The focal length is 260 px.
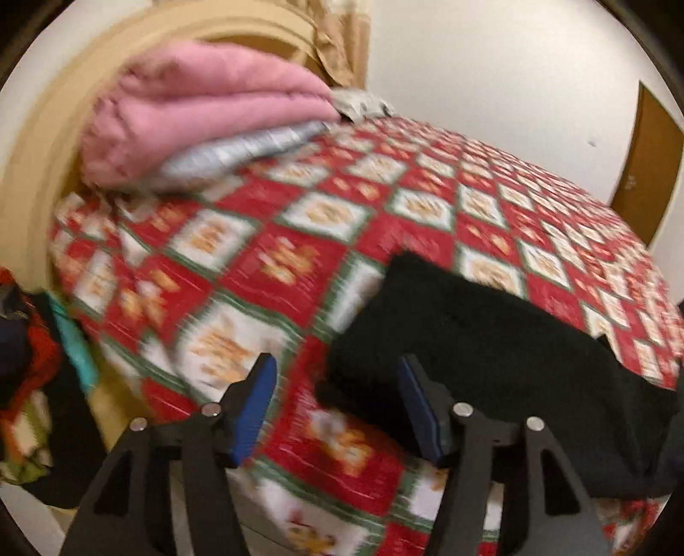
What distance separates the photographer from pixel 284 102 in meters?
0.396

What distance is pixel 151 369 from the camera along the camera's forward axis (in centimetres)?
15.7

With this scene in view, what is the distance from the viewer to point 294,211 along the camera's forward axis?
0.282m

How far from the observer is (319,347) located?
0.176m

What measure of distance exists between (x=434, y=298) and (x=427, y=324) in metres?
0.022

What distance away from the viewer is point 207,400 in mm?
141

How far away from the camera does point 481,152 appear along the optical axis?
77.2 centimetres

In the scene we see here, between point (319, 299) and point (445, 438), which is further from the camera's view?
point (319, 299)

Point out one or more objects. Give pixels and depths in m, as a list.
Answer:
- bed [299,240]: 0.248 m

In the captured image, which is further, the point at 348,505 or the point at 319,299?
the point at 319,299

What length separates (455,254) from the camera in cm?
25.6

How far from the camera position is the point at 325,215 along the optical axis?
11.06 inches

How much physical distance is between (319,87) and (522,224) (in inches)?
20.64

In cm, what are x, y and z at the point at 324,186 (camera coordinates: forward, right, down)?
(33.7, -1.4, -14.4)

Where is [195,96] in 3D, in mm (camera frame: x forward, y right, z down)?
(249, -194, -272)

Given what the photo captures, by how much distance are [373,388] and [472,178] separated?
0.526m

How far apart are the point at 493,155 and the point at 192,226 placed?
1.059 meters

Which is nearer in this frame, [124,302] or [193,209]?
[124,302]
